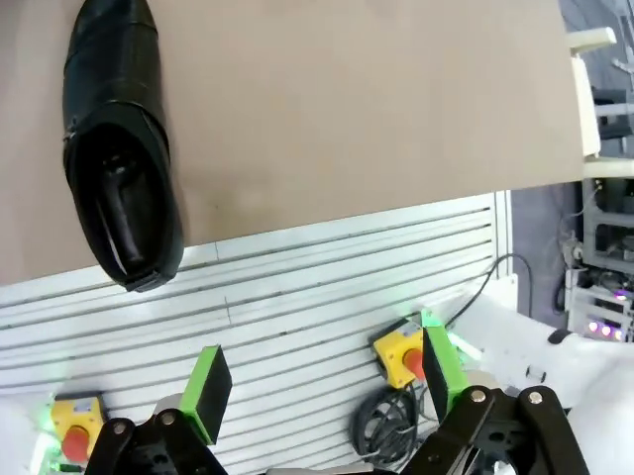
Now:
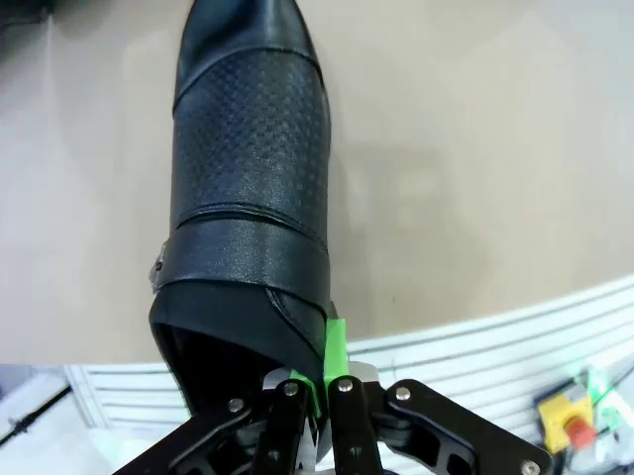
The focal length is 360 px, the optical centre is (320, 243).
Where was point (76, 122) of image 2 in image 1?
out of view
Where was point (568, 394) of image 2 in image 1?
[401, 329]
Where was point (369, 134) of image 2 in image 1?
[200, 66]
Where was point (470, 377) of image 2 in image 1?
[301, 313]
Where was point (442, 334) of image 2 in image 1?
[269, 270]
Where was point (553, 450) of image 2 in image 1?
[397, 385]
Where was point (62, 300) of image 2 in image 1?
out of view
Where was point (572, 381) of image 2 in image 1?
[403, 320]
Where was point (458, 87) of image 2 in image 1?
[277, 35]
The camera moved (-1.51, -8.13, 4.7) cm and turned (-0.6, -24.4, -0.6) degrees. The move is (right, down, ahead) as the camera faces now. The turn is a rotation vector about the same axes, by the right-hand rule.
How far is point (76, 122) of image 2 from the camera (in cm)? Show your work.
Same point in image 1: out of view, so can't triangulate
Depth by eye: about 25.8 cm
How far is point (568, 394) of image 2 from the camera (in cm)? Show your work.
Same point in image 1: (401, 329)
Lens distortion: too large to triangulate
Depth by eye: about 38.9 cm
